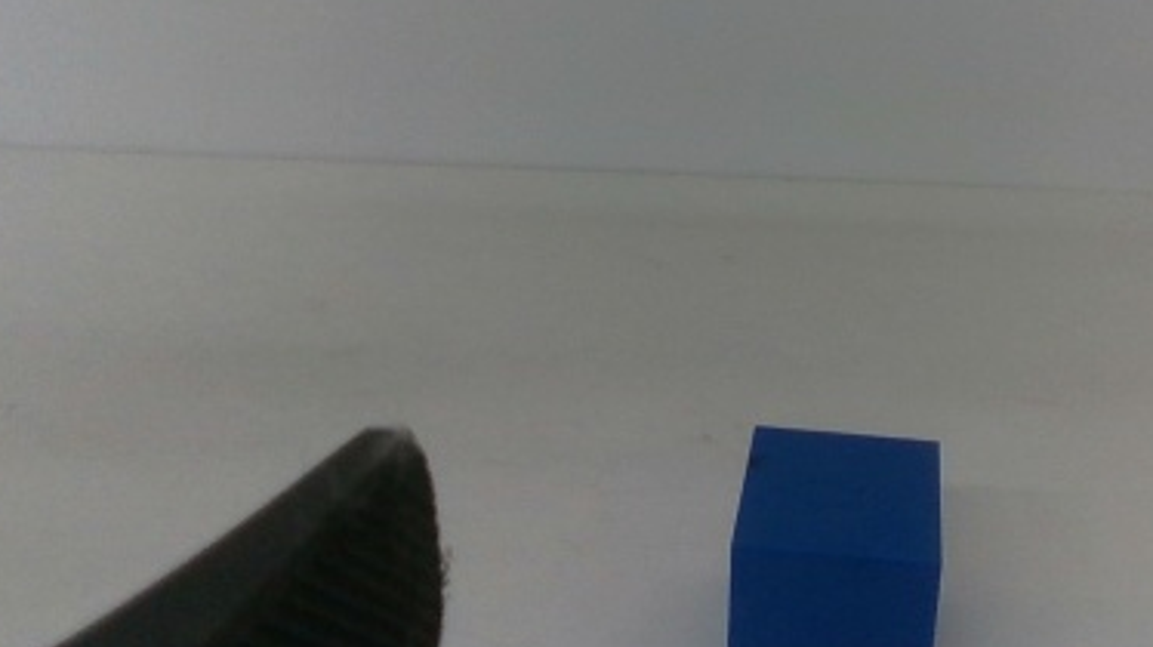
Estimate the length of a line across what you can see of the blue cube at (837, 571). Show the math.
Real size ≈ 4.8 cm
Opposite edges: (733, 564), (939, 578)
Size in the image = √((939 - 733)² + (578 - 564)²) = 206 px
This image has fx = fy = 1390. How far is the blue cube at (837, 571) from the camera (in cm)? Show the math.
Distance = focal length · real size / size in the image = 1390 · 4.8 / 206 = 32.4 cm
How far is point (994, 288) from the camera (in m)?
0.572
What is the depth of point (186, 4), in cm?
63.8
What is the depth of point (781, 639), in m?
0.335
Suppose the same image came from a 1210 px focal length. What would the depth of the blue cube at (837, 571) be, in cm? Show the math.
Distance = focal length · real size / size in the image = 1210 · 4.8 / 206 = 28.2 cm
